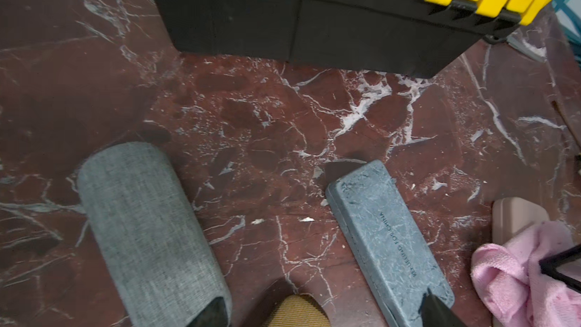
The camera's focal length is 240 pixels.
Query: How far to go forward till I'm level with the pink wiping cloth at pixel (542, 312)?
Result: 9.2 cm
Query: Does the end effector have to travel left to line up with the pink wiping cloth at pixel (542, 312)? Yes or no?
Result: no
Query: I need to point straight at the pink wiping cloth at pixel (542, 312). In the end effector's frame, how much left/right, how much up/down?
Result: right: 22.3 cm and down: 14.2 cm
